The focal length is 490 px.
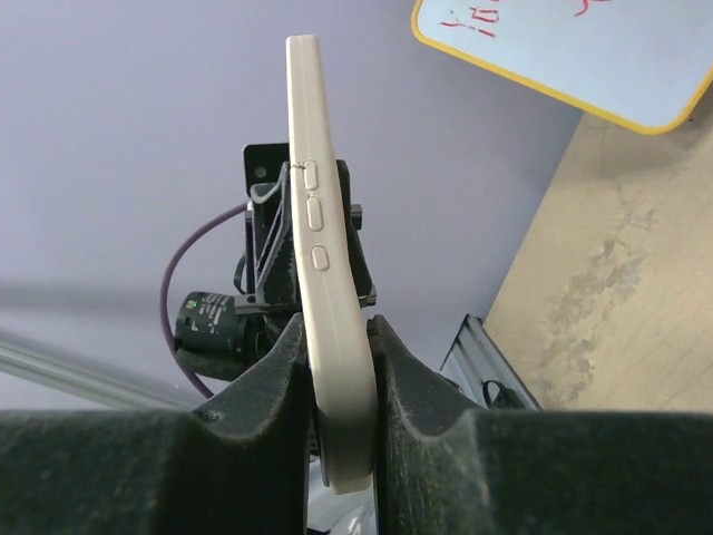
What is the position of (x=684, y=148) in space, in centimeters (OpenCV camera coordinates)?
(27.2, -9.8, 40.3)

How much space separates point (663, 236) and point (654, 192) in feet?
0.167

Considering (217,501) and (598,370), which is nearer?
(217,501)

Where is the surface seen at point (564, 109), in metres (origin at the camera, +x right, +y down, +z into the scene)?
(0.267, -0.203, 0.627)

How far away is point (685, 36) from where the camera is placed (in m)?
0.374

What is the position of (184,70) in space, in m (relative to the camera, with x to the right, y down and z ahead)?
(-0.217, -0.248, 0.607)

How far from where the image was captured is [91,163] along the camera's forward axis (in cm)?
63.5

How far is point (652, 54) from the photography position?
0.388 metres

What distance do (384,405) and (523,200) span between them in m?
0.626

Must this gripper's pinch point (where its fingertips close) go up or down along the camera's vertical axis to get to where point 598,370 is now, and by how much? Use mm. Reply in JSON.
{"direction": "down", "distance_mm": 70}

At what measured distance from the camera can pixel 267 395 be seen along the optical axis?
0.085 metres

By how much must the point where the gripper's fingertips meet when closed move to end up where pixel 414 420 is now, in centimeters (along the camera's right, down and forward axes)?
(1.3, 0.5, -7.9)

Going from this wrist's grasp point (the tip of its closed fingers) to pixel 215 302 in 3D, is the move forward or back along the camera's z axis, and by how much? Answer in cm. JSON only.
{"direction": "forward", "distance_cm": 20.3}

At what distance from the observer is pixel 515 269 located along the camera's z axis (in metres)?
0.635

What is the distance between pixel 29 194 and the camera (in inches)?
25.37

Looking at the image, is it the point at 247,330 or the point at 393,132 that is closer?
the point at 247,330

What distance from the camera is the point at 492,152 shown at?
25.45 inches

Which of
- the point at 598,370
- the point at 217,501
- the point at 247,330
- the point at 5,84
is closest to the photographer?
the point at 217,501

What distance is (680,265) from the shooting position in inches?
14.34

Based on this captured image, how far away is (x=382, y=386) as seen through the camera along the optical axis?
0.311 feet

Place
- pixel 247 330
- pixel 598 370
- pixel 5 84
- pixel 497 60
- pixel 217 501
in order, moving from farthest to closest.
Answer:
1. pixel 5 84
2. pixel 497 60
3. pixel 598 370
4. pixel 247 330
5. pixel 217 501

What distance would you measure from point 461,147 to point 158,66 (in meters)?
0.401

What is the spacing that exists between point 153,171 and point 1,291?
29.7 cm

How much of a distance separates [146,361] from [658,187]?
68.7cm

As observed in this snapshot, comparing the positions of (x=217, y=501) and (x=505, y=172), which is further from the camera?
(x=505, y=172)

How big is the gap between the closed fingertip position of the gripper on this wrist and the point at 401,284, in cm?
55.8

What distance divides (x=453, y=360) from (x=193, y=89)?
0.512 meters
